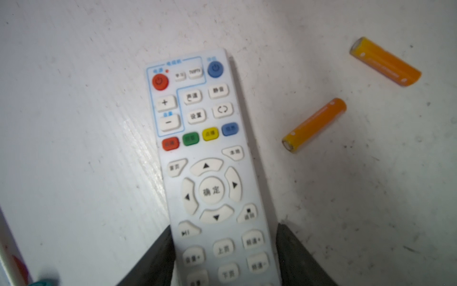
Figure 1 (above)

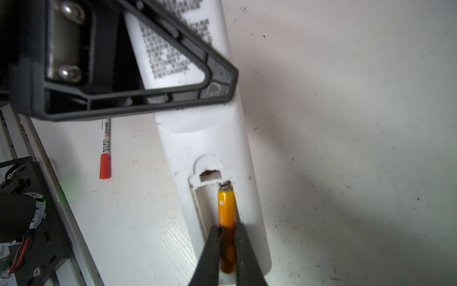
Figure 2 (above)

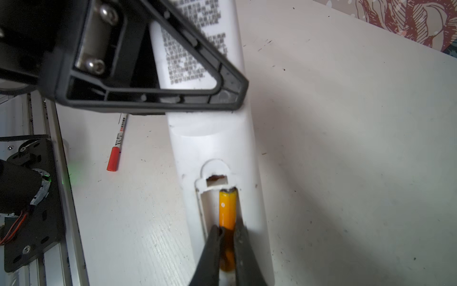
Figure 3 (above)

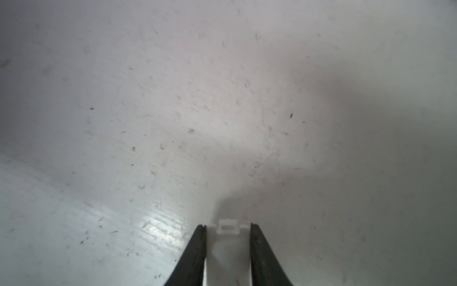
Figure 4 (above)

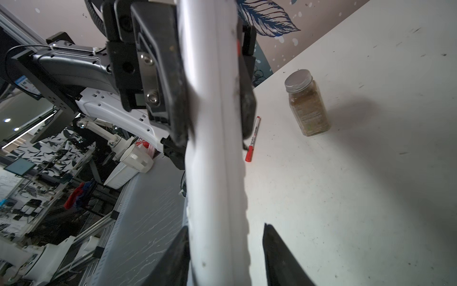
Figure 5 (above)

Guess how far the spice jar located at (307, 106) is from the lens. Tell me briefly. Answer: Close to 278 millimeters.
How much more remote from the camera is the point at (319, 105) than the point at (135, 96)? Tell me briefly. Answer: 154 millimeters.
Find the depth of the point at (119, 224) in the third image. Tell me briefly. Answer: Around 232 millimeters.
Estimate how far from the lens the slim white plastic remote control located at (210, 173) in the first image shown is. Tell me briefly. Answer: It's 81 millimeters away.
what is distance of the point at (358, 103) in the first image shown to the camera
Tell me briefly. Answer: 109 millimeters from the camera.
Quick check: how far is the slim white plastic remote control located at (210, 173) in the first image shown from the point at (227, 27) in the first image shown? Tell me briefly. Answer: Around 92 millimeters.
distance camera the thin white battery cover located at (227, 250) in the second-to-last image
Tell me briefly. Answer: About 86 millimeters from the camera.
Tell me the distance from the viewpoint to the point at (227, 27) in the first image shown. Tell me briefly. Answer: Maybe 109 millimeters.
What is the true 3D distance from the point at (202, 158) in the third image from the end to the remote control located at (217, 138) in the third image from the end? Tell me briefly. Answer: Estimated: 13 millimeters.
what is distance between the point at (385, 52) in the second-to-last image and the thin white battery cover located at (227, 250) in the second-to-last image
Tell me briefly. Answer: About 167 millimeters.
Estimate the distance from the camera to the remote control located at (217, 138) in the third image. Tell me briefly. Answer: Its depth is about 85 millimeters.
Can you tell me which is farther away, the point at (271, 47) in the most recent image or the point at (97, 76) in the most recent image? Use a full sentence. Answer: I'd go with the point at (271, 47) in the most recent image.
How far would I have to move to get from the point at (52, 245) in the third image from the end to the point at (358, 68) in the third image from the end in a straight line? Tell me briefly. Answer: Roughly 587 millimeters.
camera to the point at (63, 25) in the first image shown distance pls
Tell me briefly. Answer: It's about 105 millimeters away.
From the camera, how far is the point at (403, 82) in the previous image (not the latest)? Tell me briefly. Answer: Maybe 117 millimeters.
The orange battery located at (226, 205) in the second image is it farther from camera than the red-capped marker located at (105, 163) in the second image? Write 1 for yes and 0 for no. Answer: 0
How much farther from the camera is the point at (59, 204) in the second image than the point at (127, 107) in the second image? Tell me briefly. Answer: Close to 189 millimeters.
